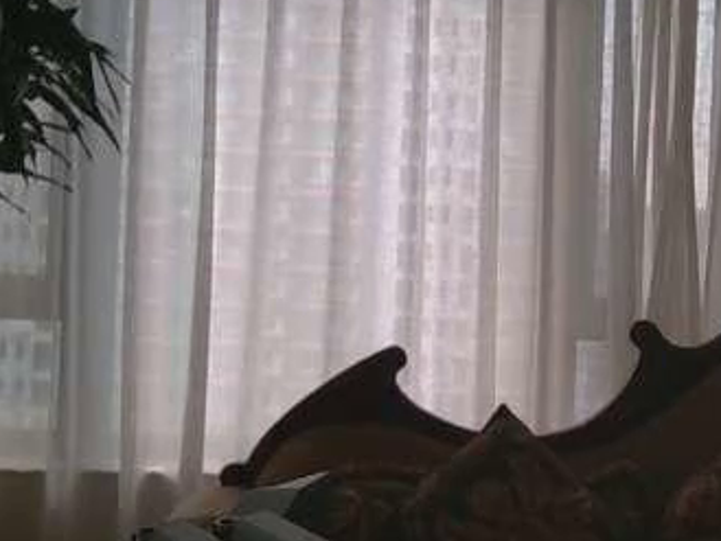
> What's the camera depth reading for point [474, 198]?
Around 2.42 m
> Point [239, 369] is less than 5 m from camera, true?
Yes
> Report the depth value at point [533, 211].
Around 2.40 m
> What's the range from the camera to point [443, 520]?
Around 1.45 m
> Depth reading at point [202, 198]?
Around 2.44 m
> depth of point [253, 68]
Around 2.45 m
> What distance separates point [202, 36] from the camera?
Around 2.46 m
